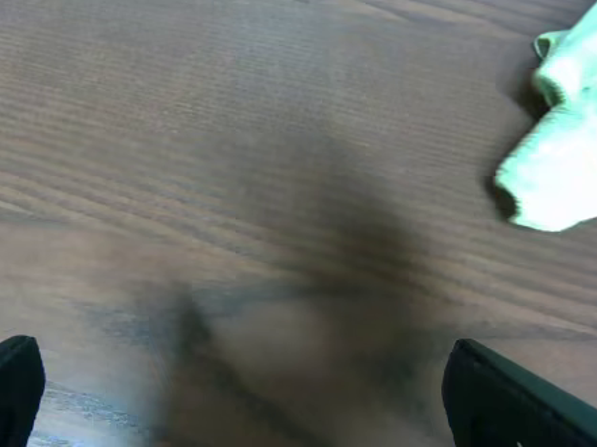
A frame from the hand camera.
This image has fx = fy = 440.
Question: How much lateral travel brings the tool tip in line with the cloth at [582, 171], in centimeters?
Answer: right 16.3 cm

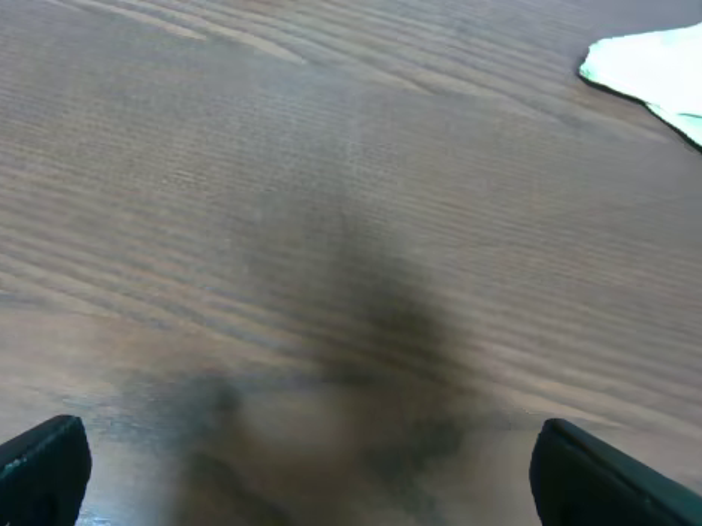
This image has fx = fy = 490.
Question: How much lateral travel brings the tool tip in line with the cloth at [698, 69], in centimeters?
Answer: right 27.3 cm

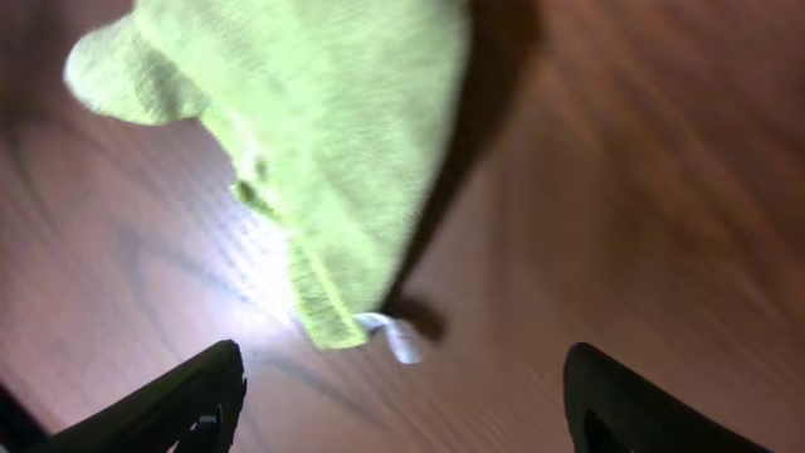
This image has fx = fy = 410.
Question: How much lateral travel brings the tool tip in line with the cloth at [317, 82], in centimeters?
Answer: left 3.5 cm

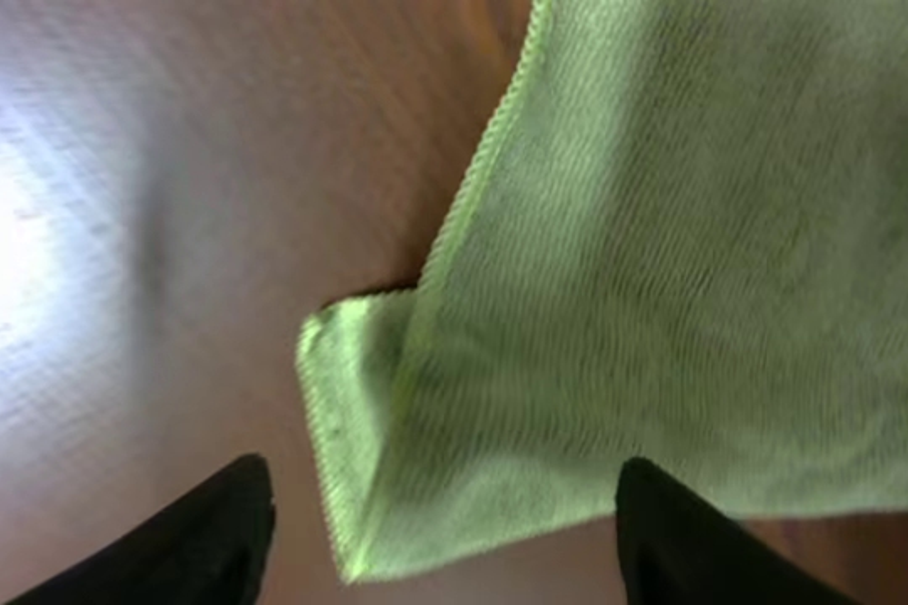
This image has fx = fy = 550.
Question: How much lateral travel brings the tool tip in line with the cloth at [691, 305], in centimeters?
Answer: right 6.8 cm

